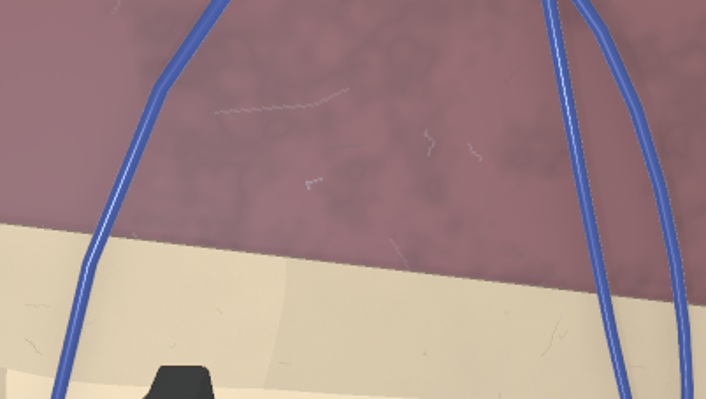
Operator: Estimate how far the spot at pixel [627, 364] lies from the spot at pixel [123, 32] in the physical scene. In cm, please.
Robot: ~18.2 centimeters.
Operator: Estimate how far the spot at pixel [62, 255] lies from the spot at pixel [536, 72] in the physical scene. In cm, please.
Robot: ~14.3 centimeters.
Operator: Which is more close to camera, the spot at pixel [627, 364] or the spot at pixel [123, 32]?
Robot: The spot at pixel [123, 32].
Operator: Let me know whether the spot at pixel [79, 85] is farther from the camera than 40 centimeters. Return a boolean.
Robot: False
Operator: please estimate depth for the spot at pixel [62, 255]
In cm, please.
Robot: ~23.2 centimeters.
Operator: distance camera the spot at pixel [536, 72]
In cm, please.
Robot: ~21.9 centimeters.
